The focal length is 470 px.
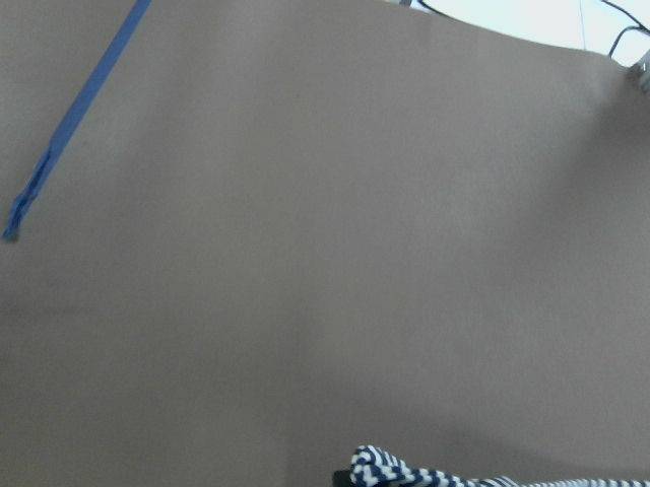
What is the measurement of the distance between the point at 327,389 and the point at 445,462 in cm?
6.3

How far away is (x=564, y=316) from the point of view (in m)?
0.263

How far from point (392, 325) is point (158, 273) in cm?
12.3

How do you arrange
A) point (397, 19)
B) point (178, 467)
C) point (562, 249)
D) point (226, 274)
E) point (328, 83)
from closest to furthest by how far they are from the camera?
point (178, 467) < point (226, 274) < point (562, 249) < point (328, 83) < point (397, 19)

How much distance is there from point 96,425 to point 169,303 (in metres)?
0.062

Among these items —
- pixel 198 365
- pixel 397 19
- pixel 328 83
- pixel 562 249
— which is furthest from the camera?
pixel 397 19

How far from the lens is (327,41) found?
13.21 inches

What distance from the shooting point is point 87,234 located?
24.5cm

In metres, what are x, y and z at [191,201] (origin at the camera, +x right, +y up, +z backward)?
(-0.075, 0.025, -0.263)

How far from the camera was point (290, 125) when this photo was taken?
0.297m

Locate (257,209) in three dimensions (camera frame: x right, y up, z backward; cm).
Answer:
(-3.8, 2.1, -26.7)

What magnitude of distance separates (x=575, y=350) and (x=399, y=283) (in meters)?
0.101

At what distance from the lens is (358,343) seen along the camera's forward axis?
0.782 ft

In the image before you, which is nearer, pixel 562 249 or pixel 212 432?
pixel 212 432

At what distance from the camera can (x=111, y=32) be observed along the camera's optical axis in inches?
12.18

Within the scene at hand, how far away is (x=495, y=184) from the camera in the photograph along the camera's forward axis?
0.300 meters

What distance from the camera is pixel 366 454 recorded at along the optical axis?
207 millimetres

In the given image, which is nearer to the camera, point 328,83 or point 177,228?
point 177,228

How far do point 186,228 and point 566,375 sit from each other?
0.215 metres

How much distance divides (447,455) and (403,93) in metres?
0.227

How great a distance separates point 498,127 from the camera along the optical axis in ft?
1.059

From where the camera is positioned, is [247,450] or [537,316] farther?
[537,316]

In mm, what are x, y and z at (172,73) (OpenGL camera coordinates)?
(-98, 111, -302)
